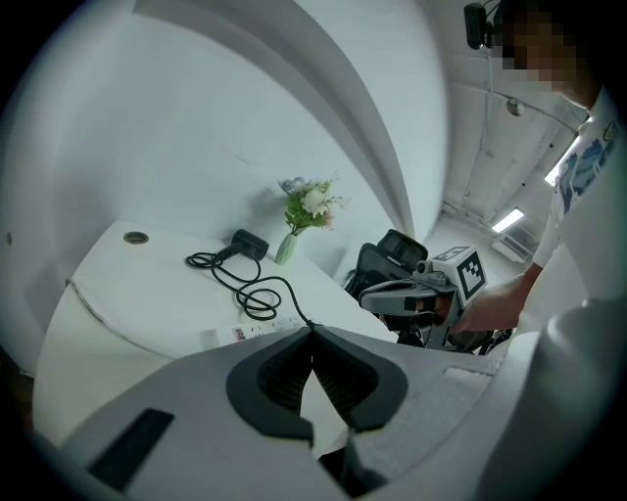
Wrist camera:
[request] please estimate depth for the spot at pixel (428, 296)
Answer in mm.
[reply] 164 millimeters.
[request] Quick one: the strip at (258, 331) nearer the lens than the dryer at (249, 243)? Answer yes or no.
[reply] Yes.
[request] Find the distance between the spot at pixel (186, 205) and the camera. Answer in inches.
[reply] 14.4 inches.
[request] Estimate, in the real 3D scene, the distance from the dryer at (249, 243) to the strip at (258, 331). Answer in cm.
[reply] 32.6 centimeters.
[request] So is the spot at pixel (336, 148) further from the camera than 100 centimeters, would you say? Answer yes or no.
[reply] No.
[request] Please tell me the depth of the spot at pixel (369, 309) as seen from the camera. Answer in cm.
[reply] 19.1 centimeters.
